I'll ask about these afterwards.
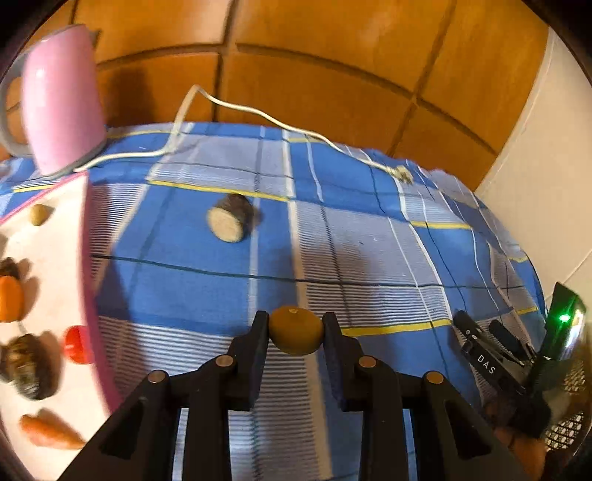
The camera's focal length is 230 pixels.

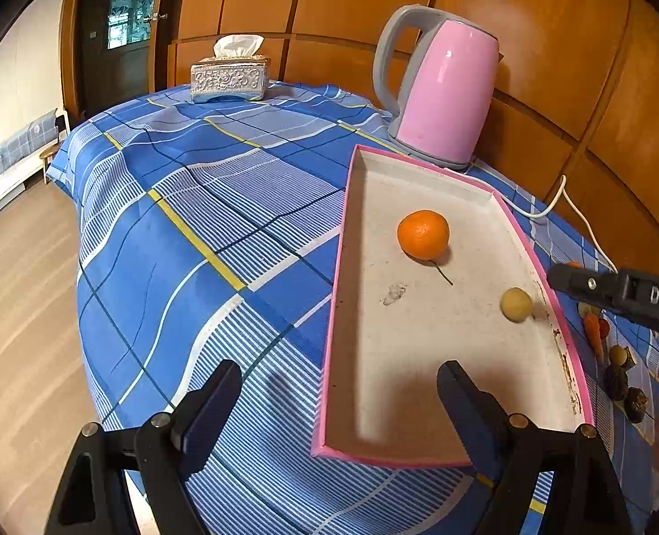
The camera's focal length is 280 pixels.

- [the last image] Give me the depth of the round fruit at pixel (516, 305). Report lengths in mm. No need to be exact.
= 170
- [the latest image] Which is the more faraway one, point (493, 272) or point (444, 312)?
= point (493, 272)
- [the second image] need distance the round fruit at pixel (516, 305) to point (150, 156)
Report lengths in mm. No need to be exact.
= 415
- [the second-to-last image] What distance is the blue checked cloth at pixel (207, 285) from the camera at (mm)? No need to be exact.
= 162
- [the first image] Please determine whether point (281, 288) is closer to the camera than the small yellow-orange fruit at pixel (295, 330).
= no
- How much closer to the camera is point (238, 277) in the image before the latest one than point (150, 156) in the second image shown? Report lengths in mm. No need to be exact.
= 101
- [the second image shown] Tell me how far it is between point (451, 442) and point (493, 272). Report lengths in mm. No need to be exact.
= 162
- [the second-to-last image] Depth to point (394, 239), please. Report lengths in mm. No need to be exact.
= 256
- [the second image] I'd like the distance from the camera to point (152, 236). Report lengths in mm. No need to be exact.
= 188
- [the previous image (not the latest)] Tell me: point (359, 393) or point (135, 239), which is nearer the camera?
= point (359, 393)
